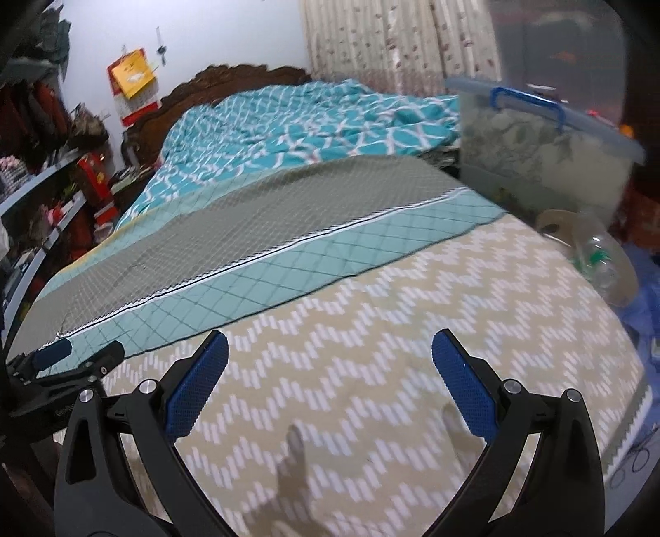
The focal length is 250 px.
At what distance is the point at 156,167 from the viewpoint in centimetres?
142.9

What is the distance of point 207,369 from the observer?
8.5 centimetres

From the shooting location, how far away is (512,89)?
0.269m

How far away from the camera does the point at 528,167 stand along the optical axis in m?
0.347

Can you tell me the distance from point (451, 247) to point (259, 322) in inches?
8.04

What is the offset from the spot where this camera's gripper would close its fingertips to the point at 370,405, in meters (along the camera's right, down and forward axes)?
(0.025, 0.053, 0.016)

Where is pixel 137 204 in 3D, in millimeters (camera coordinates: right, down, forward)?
(-586, -186, 598)

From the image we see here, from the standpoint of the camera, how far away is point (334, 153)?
520 mm

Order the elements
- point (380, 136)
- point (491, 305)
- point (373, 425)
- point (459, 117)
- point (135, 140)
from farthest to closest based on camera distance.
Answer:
point (135, 140) > point (380, 136) > point (459, 117) > point (491, 305) > point (373, 425)

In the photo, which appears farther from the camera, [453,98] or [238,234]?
[453,98]

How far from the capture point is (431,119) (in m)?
0.660

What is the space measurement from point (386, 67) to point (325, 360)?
168.4cm

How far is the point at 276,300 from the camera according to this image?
9.00 inches

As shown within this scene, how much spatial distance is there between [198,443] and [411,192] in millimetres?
386

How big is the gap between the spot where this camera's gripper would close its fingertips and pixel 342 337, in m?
0.063

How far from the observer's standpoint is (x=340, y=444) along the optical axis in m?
0.128

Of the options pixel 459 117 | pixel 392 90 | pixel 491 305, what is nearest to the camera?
pixel 491 305

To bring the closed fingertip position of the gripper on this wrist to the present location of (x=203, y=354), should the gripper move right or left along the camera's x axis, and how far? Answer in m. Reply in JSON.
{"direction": "left", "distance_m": 0.050}

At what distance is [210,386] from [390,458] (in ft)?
0.361

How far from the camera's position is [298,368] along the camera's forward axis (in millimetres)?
174

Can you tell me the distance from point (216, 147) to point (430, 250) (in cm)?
111.5

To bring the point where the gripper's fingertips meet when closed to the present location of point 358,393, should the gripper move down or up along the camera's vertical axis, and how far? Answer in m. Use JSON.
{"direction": "down", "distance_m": 0.048}

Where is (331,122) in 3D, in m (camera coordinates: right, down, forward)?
(0.004, -0.525, 0.831)

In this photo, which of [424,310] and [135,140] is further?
[135,140]

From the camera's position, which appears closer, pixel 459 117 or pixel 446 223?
pixel 446 223

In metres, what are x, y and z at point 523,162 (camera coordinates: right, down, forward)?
(0.370, -0.197, 0.353)

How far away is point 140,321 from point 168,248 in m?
0.151
